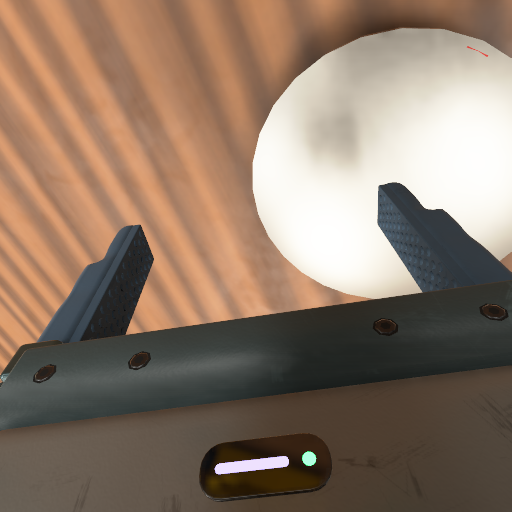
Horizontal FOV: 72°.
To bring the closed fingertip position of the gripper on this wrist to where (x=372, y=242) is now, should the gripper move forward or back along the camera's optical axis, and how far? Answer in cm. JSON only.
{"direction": "forward", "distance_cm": 5.4}

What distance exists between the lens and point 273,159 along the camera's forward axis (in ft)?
0.687

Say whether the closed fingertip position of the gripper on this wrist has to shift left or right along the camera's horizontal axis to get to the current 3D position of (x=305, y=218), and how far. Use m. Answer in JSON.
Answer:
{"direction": "right", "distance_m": 0.029}

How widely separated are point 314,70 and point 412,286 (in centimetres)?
14.4

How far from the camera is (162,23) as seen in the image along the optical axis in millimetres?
217

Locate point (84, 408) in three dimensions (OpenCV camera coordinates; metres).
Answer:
(-0.032, 0.028, 0.066)

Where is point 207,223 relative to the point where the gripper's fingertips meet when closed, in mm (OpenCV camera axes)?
(-42, -12, 127)

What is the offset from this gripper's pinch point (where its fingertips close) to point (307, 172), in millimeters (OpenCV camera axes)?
(28, -34, 42)

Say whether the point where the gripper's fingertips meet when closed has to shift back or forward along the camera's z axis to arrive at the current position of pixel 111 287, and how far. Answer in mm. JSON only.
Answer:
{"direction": "back", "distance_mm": 38}

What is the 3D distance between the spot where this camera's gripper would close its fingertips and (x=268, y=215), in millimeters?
71

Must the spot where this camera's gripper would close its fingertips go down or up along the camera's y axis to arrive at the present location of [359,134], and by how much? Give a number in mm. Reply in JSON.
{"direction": "up", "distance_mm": 49}

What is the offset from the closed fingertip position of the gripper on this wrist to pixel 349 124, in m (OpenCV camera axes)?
(0.047, -0.054, 0.021)

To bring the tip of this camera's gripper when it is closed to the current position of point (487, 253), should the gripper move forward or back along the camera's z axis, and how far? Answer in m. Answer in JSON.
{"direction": "back", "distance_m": 0.060}

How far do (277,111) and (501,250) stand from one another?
5.91 inches

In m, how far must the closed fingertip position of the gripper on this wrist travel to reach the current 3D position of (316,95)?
0.077

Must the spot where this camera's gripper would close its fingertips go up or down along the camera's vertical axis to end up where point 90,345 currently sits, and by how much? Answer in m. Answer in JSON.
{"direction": "down", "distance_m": 0.035}

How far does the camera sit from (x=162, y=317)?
0.373 meters

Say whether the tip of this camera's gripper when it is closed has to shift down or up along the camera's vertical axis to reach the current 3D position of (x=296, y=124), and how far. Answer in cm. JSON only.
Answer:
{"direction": "up", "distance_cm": 5.7}

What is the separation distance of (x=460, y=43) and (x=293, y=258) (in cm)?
14.6

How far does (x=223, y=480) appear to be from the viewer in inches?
1.96
